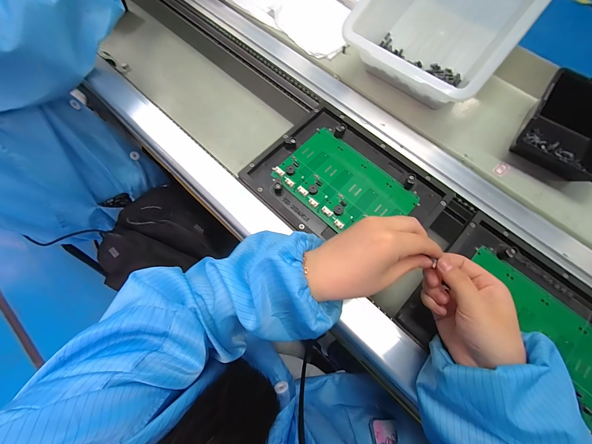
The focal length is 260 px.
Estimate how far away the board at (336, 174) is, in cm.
36.9
